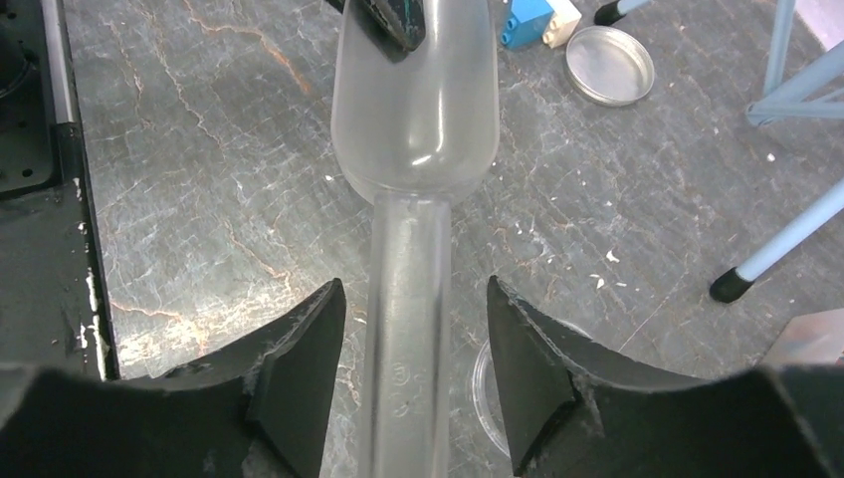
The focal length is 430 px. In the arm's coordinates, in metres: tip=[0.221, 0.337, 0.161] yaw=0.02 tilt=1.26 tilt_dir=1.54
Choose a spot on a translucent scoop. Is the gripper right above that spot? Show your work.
Translucent scoop: pixel (414, 112)
Spot straight below the gripper: (415, 288)
Offset right in the image ≈ -0.003 m
Offset up in the image ≈ 0.064 m
Image right, in the arm's axes = (cos(yaw), sin(yaw)) = (cos(0.02), sin(0.02)) = (1.000, 0.020)
Image up, in the arm's axes = (-sin(yaw), cos(yaw)) = (-0.020, 1.000)
Move = offset right × image right + offset up × image up = -0.003 × (1.000, 0.020) + 0.064 × (-0.020, 1.000) = (-0.004, 0.064) m
New position = tip + move = (0.221, 0.337) + (-0.004, 0.064) = (0.217, 0.401) m
Distance to move = √((-0.004)² + 0.064²) = 0.064 m
Lined up (within 0.02 m)? 0.064 ≥ 0.02, so no
